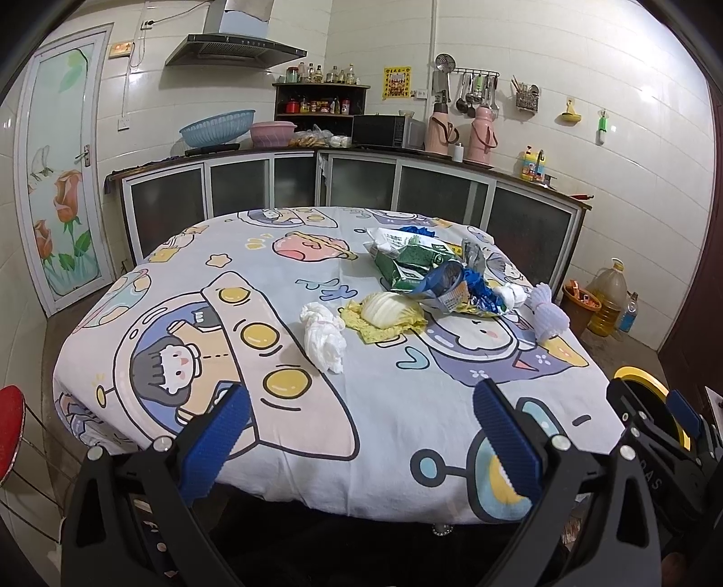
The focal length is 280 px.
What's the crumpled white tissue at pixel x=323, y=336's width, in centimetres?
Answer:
roughly 4.1 centimetres
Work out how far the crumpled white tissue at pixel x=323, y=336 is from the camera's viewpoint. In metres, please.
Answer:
roughly 0.265 metres
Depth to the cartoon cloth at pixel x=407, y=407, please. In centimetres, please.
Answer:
roughly 24.0 centimetres
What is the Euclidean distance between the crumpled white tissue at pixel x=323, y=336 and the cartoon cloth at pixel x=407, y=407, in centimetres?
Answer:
roughly 10.4 centimetres
